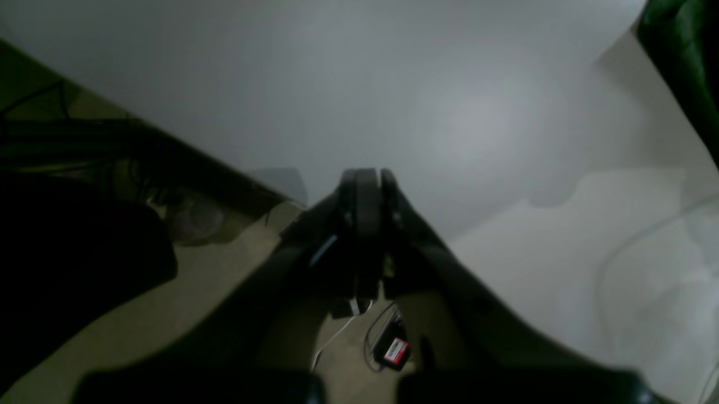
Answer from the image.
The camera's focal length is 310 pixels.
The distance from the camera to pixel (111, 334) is 951 mm.
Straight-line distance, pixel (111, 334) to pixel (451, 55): 1255 mm.
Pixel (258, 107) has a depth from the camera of 161 mm.
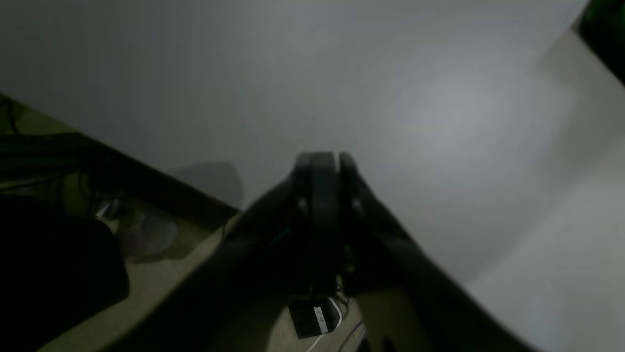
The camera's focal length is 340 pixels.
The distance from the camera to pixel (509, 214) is 194 mm.
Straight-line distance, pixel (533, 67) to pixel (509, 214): 85 mm.
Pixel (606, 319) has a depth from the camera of 199 mm.
